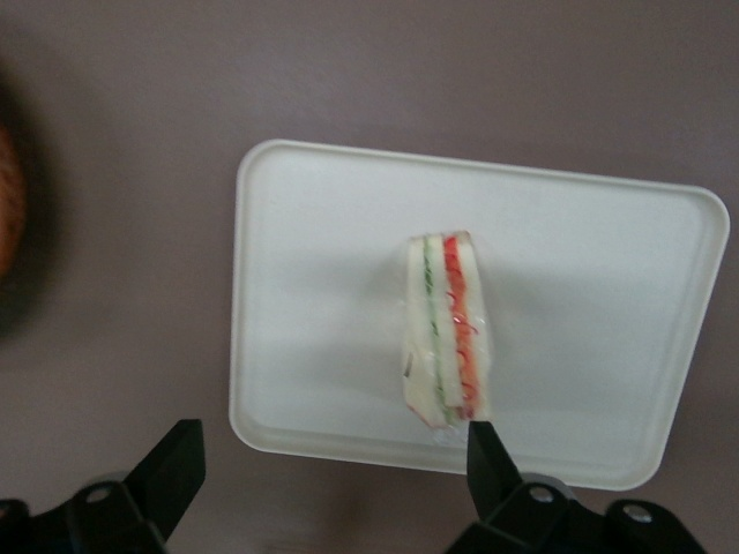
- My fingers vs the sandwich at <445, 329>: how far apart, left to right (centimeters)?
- Estimate: 6.4 centimeters right.
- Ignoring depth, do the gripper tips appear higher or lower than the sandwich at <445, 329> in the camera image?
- In the camera image, the gripper tips appear lower than the sandwich at <445, 329>.
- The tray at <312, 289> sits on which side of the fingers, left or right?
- Left for the tray at <312, 289>.
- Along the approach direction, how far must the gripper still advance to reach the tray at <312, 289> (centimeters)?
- The tray at <312, 289>: 21.2 centimeters.
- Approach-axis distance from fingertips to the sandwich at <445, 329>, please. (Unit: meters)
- 0.154 meters more.
